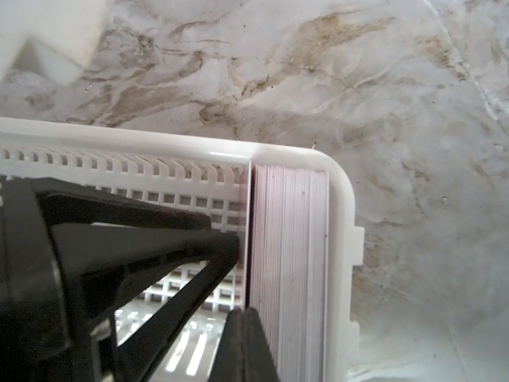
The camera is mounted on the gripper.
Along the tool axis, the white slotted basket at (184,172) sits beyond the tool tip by 7.8 cm.
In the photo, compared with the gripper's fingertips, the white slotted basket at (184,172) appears higher.
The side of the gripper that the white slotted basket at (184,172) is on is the left.
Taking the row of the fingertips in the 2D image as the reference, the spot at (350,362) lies below it.
